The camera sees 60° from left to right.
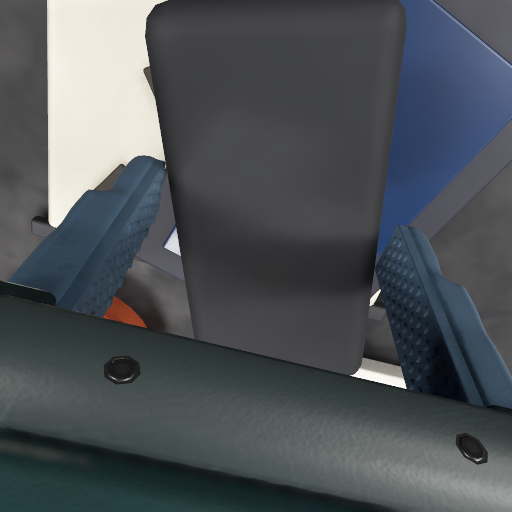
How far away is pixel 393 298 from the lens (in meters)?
0.138

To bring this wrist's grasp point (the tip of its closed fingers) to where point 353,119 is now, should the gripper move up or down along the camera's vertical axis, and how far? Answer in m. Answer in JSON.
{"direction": "up", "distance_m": 0.024}

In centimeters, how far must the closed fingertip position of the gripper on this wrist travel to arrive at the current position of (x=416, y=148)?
10.9

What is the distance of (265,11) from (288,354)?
0.393 feet

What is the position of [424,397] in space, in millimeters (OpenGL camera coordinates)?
(26, -22, -69)

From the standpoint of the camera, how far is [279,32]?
11.1cm

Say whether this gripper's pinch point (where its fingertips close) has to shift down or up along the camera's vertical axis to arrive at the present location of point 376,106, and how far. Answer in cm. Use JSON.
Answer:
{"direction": "up", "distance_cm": 2.7}

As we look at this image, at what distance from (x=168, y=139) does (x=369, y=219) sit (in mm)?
66

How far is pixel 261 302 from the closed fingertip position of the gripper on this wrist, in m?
0.032

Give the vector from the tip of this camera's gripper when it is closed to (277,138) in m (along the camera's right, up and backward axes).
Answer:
(-0.001, 0.020, 0.025)

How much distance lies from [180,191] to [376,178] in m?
0.060

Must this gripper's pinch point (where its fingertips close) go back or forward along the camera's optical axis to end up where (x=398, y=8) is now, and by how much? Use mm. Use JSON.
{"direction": "back", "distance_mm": 43}

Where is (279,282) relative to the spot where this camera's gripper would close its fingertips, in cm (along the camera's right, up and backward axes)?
(0.1, -2.3, -0.3)

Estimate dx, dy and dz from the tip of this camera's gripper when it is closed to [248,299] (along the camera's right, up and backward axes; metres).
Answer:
(-0.010, -0.029, -0.009)

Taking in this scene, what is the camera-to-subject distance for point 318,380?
0.066 meters

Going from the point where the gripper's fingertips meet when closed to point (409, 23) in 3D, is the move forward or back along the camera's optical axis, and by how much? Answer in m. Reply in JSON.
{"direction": "forward", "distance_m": 0.039}

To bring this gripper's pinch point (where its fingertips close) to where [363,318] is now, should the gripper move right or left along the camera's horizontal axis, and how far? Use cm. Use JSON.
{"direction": "right", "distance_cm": 3.3}

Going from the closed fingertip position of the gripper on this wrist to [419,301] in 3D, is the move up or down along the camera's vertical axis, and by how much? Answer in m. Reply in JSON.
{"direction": "down", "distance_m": 0.026}

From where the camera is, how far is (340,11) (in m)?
0.109

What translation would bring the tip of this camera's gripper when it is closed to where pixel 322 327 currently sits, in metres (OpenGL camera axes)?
(0.018, -0.040, -0.014)
